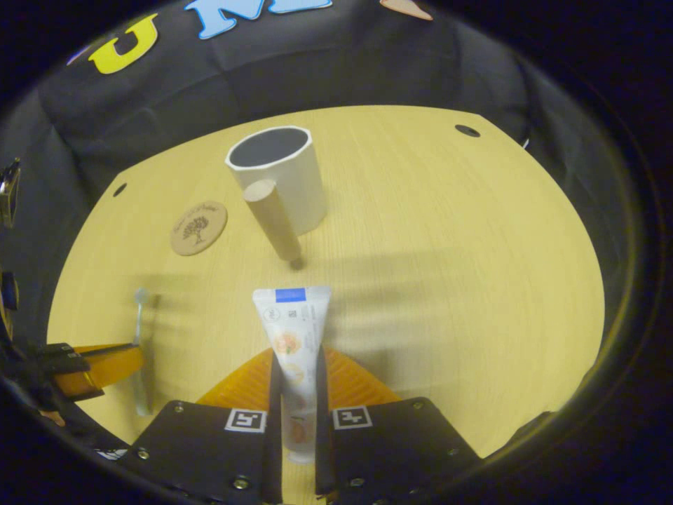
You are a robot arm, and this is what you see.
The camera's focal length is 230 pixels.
**nearer the camera? point x=116, y=323 or the toothpaste near x=294, y=351**
toothpaste near x=294, y=351

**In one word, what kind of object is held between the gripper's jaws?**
Tube

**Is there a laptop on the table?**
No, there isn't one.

**Quick one: depth of point x=437, y=384, in inches?**
6.0

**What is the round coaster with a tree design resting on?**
The coaster is resting on the light wooden table.

**Report the depth value at the toothbrush near x=143, y=398. [inches]**
5.2

**Roughly how much farther back than point x=280, y=247 is the coaster near x=198, y=228, in inches?**
3.2

